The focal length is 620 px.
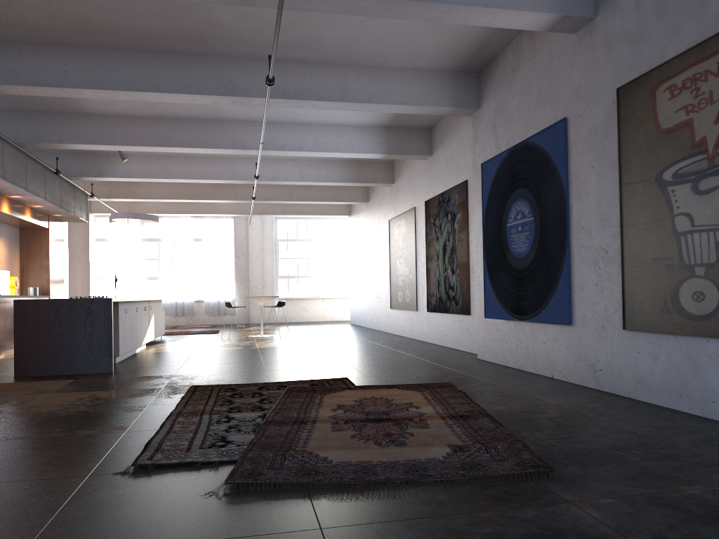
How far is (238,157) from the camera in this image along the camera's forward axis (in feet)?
44.3

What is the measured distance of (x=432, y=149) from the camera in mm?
11443

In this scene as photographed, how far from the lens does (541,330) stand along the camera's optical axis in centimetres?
693

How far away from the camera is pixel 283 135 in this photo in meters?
10.8

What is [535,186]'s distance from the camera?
6982mm

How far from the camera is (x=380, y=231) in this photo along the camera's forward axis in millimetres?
15765

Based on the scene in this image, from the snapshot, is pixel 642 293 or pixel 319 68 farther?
pixel 319 68

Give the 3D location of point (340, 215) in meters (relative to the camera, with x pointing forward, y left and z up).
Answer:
(19.86, 1.44, 2.15)

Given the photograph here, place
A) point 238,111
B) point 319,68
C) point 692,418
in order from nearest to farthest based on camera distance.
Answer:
point 692,418
point 319,68
point 238,111

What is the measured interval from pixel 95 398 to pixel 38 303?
2594 mm

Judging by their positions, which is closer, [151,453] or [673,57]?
[151,453]

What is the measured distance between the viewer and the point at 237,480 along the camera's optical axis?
305 cm

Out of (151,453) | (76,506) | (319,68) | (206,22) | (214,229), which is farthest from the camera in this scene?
(214,229)

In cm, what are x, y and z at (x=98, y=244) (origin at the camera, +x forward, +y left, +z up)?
(2082, 962, 129)

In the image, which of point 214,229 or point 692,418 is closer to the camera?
point 692,418

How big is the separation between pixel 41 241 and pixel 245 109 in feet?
19.4

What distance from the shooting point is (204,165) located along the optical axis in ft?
43.8

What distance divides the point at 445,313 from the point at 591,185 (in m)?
5.19

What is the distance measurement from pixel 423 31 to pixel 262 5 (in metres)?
2.38

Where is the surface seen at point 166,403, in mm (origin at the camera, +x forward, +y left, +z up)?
(5565, 1967, -1076)

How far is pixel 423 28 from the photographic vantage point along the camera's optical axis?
711cm

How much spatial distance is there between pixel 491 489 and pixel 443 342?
8050 mm

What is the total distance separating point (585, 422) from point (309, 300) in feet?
60.8
